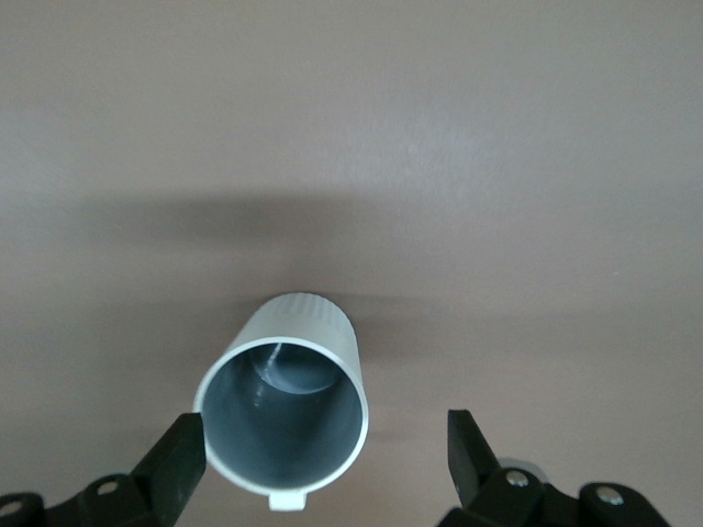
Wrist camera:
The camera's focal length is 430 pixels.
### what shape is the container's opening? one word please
round

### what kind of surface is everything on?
it's a plain, smooth greyish-beige surface with a slight sheen.

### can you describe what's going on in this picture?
a pale, hollow container lies on its side on a plain surface, with its open end facing the camera. the black fingers of a gripper come in from the bottom corners, the left one right by the container's rim. nothing else is lying around.

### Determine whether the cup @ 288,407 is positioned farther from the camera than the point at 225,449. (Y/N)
Y

